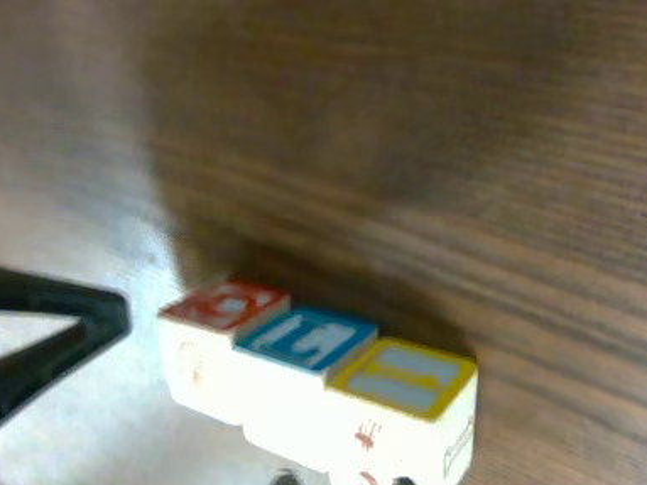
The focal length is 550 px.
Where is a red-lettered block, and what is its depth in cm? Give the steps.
Position in the image: (230, 306)
Edges: (184, 405), (236, 282)
Size in pixels = √((236 − 184)² + (405 − 282)²) = 134 px
True size ≈ 4.2 cm
Depth = focal length × true size ÷ size in pixels = 550 × 4.2 ÷ 134 = 17.2 cm
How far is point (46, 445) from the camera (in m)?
0.346
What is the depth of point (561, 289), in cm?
12.4
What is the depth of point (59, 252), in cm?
24.4
